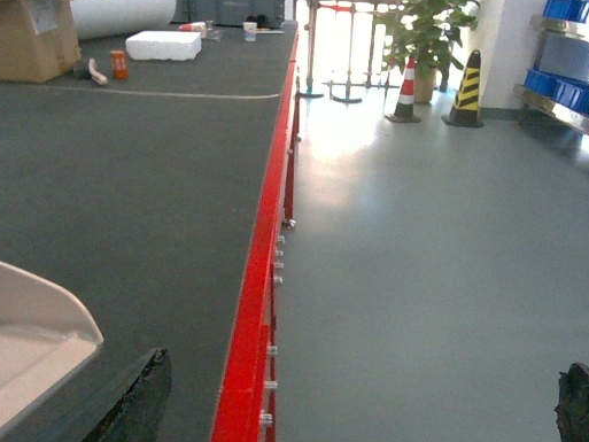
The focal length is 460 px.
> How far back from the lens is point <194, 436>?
391 mm
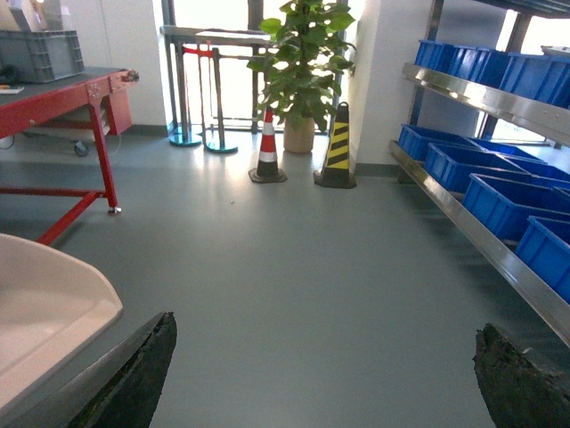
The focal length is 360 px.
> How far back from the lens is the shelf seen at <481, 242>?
1634 mm
